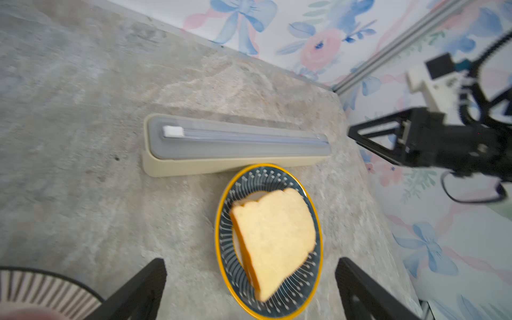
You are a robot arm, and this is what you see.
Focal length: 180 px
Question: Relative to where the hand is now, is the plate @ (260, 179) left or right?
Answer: right

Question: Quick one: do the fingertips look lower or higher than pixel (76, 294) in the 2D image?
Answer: Higher.

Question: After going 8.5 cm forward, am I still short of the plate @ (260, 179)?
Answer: Yes.

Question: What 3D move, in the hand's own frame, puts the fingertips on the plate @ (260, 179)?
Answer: 1.4 cm right, then 7.3 cm down, then 19.7 cm forward.

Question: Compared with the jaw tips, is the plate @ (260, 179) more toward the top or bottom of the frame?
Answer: Top.

